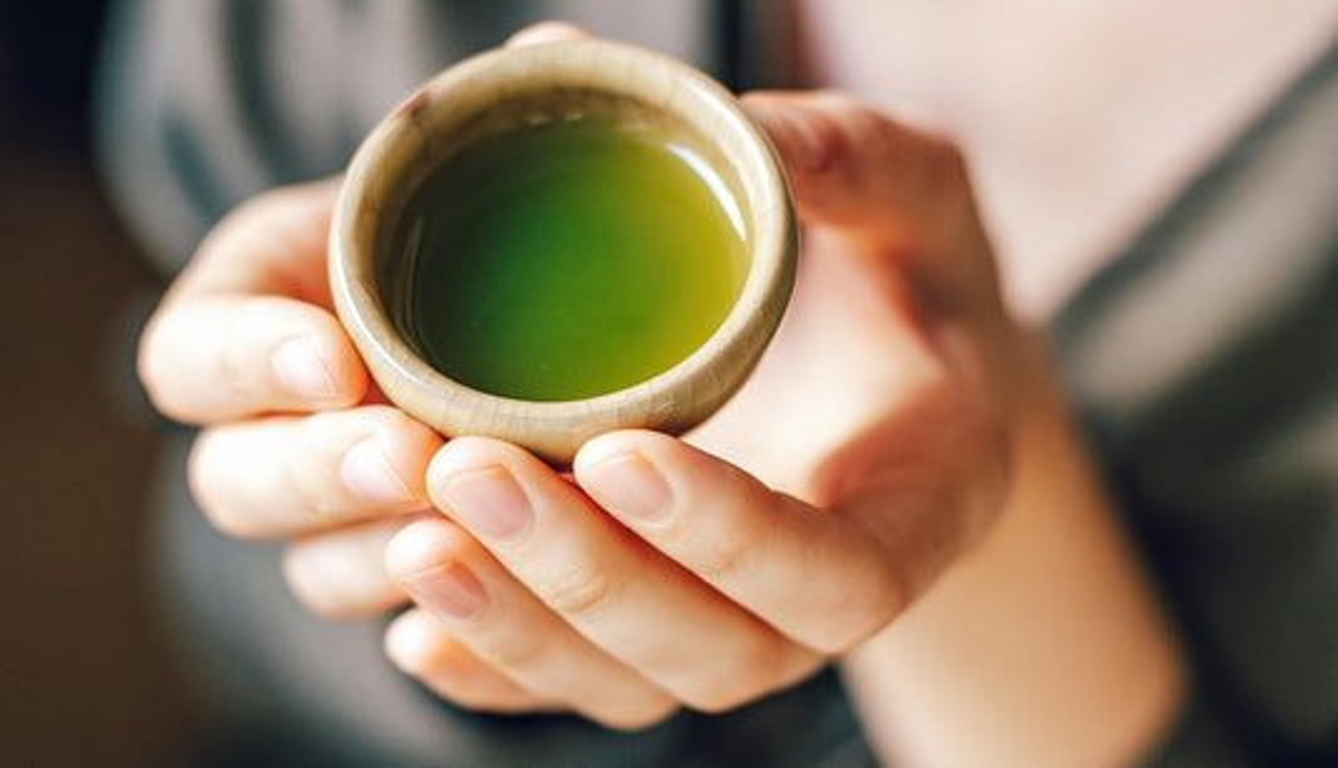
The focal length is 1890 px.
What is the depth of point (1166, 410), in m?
0.383
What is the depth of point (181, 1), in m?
0.387
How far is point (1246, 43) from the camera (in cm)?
38.0
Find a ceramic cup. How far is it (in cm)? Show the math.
Position in the image: (520, 106)
Edge pixels: (330, 257), (792, 207)
Apparent span = sqrt((792 - 330)^2 + (257 - 207)^2) = 465 px
Real span: about 7.1 cm
Depth = focal length * real span / apparent span = 1890 * 7.1 / 465 = 28.9 cm
